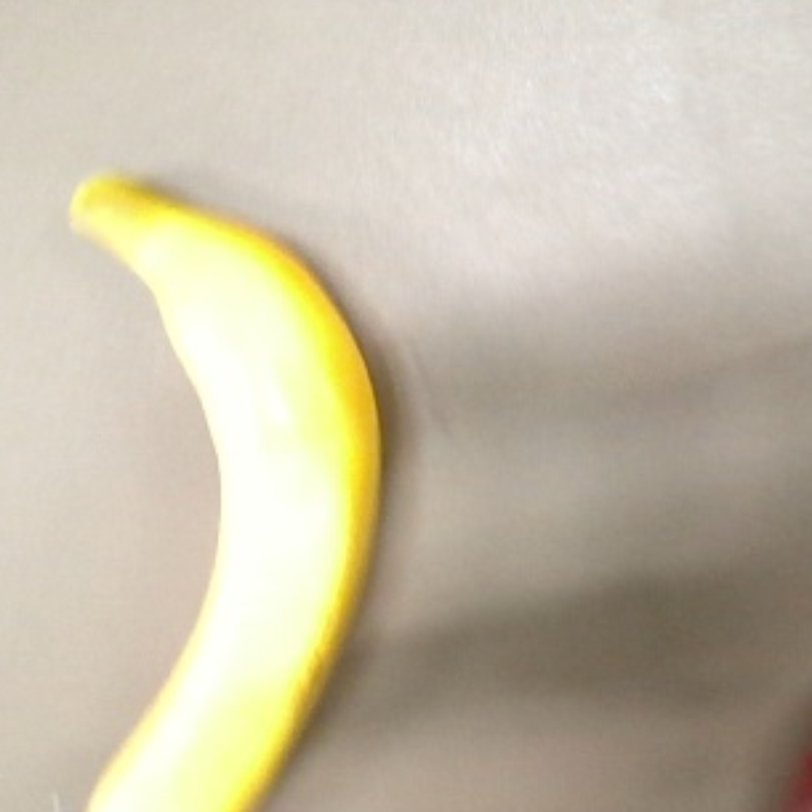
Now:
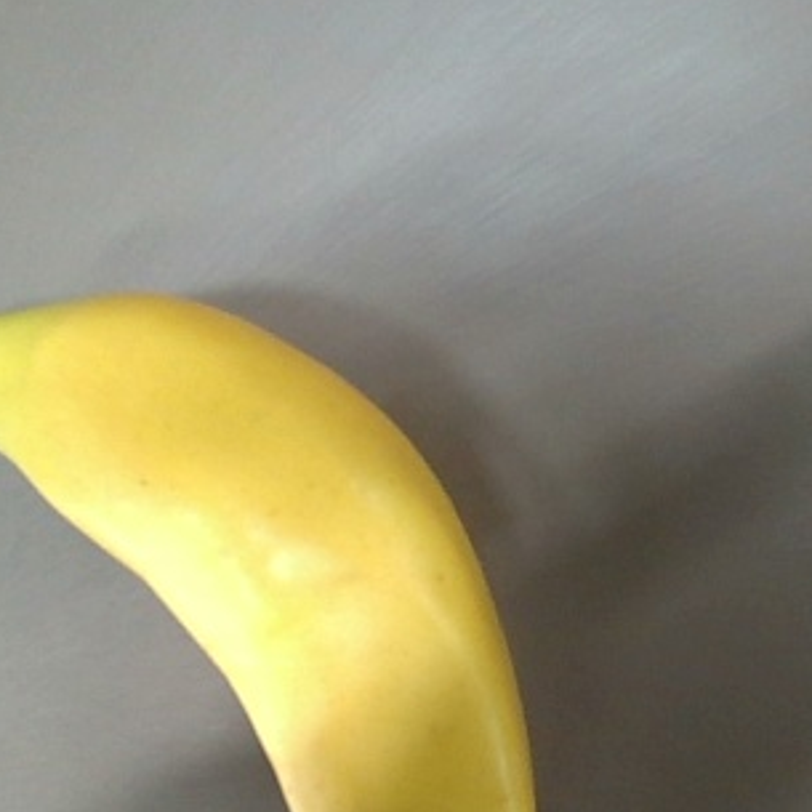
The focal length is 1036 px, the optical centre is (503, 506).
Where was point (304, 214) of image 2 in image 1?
[380, 199]
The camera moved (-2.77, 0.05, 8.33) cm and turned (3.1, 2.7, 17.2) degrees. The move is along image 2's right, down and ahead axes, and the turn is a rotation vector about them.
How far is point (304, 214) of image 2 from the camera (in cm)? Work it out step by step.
In image 1: (380, 199)
Lens distortion: small
Without the rotation = (380, 199) rotated by (-3.1, -2.7, -17.2) degrees = (256, 313)
Shift in y = 313 - 214 = 99 px
Pixels from centre = 313 - 506 = -193 px
Depth = (focal length * move down - pixels from centre * move ahead) / shift = (1036 * 0.05 - (-193) * 8.33) / 99 = (51.8 - (-1607.69)) / 99 = 1659.49 / 99 = 16.8 cm
